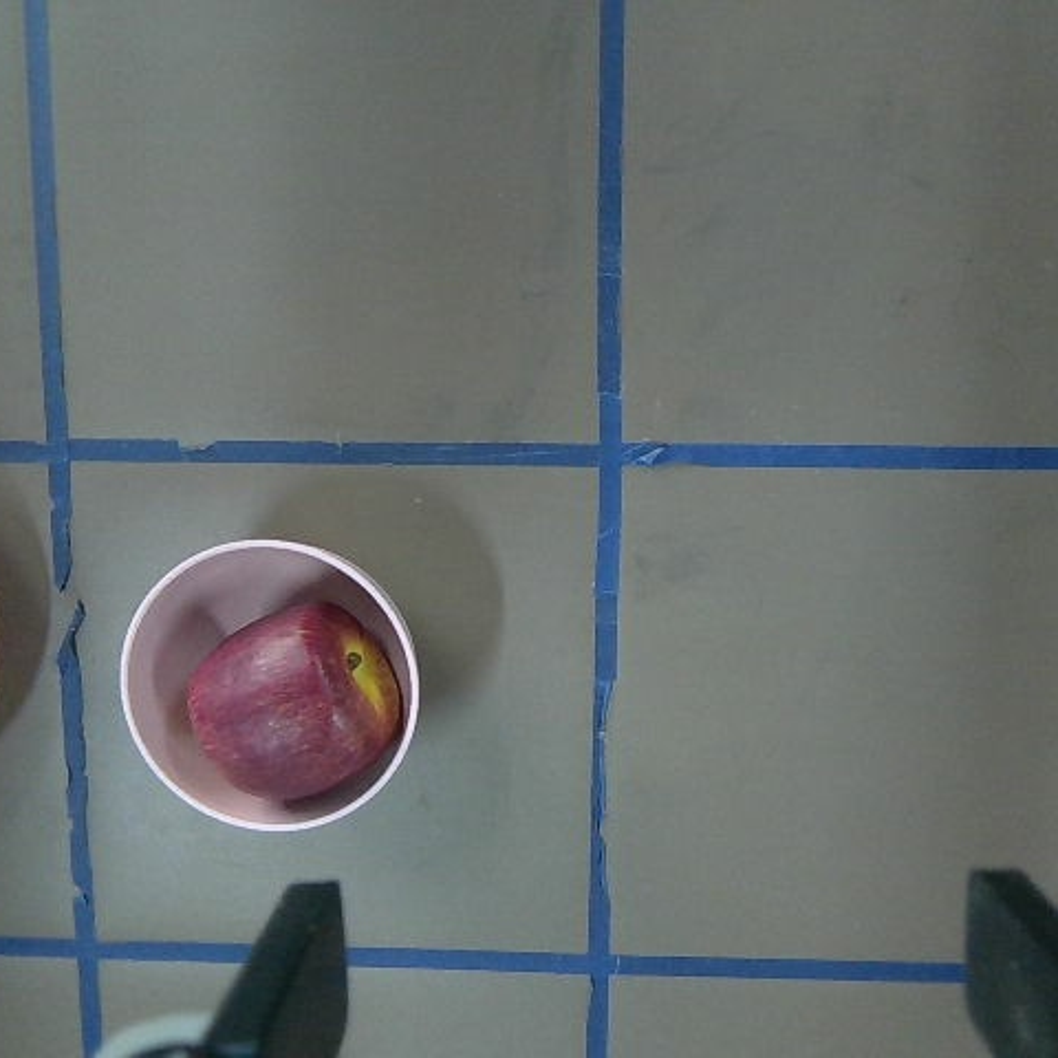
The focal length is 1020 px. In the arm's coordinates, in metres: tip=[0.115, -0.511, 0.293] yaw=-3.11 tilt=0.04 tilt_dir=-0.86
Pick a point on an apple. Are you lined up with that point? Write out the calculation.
Apple: pixel (296, 695)
Where the gripper would land: (623, 613)
Error right in the image ≈ -0.126 m
Error up in the image ≈ -0.018 m
Image right, in the arm's axes = (cos(yaw), sin(yaw)) = (cos(-3.11), sin(-3.11)) = (-1.000, -0.032)
Image up, in the arm's axes = (-sin(yaw), cos(yaw)) = (0.032, -1.000)
Move = error right * image right + error up * image up = -0.126 * (-1.000, -0.032) + (-0.018) * (0.032, -1.000) = (0.125, 0.022) m
New position = tip + move = (0.115, -0.511) + (0.125, 0.022) = (0.240, -0.489) m
Distance to move = sqrt(0.125^2 + 0.022^2) = 0.127 m
Lined up (within 0.02 m)? 0.127 >= 0.02, so no
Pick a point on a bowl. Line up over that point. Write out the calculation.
Bowl: pixel (228, 585)
Where the gripper would land: (623, 613)
Error right in the image ≈ -0.172 m
Error up in the image ≈ 0.018 m
Image right, in the arm's axes = (cos(yaw), sin(yaw)) = (cos(-3.11), sin(-3.11)) = (-1.000, -0.032)
Image up, in the arm's axes = (-sin(yaw), cos(yaw)) = (0.032, -1.000)
Move = error right * image right + error up * image up = -0.172 * (-1.000, -0.032) + 0.018 * (0.032, -1.000) = (0.173, -0.012) m
New position = tip + move = (0.115, -0.511) + (0.173, -0.012) = (0.288, -0.523) m
Distance to move = sqrt(0.173^2 + (-0.012)^2) = 0.173 m
Lined up already (within 0.02 m)? 0.173 >= 0.02, so no
